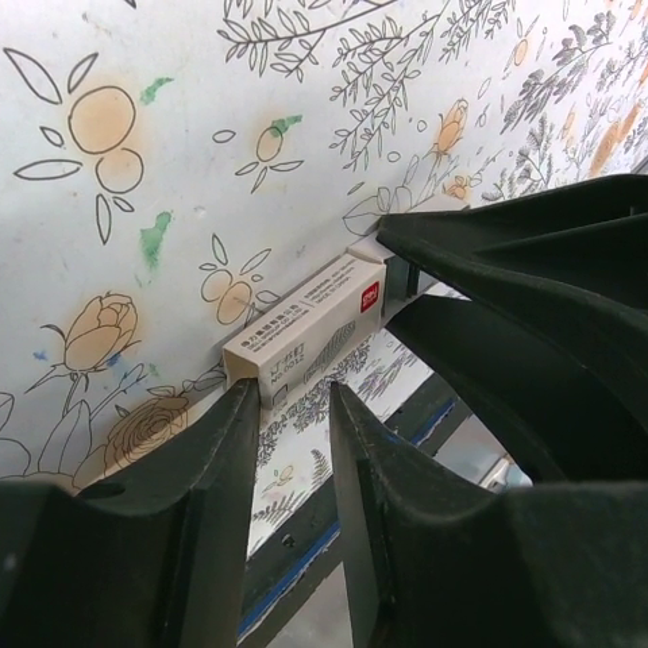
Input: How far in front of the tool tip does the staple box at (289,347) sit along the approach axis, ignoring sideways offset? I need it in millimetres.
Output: 8 mm
